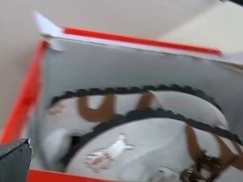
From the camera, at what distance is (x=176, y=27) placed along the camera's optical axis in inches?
22.17

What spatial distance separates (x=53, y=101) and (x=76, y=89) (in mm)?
34

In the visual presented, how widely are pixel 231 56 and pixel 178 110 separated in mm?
80

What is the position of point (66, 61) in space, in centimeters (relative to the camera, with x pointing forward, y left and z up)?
(31.8, 4.8, 2.5)

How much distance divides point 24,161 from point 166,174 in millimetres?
156

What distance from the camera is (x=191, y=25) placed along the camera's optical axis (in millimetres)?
576

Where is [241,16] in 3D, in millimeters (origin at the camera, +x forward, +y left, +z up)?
(633, -205, 125)

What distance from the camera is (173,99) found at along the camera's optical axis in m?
0.295

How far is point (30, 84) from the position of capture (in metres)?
0.272

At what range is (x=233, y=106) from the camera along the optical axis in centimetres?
33.6

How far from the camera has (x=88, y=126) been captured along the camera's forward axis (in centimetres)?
27.1

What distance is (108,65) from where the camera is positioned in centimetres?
32.2

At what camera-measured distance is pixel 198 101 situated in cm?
29.8

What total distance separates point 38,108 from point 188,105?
0.122 m

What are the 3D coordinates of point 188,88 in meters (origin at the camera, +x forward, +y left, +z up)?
(0.304, -0.055, 0.001)

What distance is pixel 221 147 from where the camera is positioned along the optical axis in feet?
0.844
